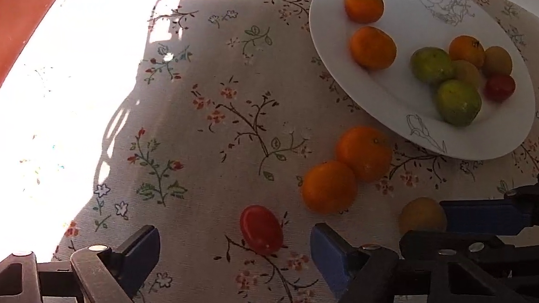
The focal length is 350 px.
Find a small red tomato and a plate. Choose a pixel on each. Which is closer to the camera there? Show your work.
Small red tomato: pixel (261, 232), depth: about 16.8 cm
Plate: pixel (424, 13), depth: about 26.3 cm
Comparison: 16.8 < 26.3
Closer: small red tomato
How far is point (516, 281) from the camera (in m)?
0.082
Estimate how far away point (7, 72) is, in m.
0.247
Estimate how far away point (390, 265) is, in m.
0.088
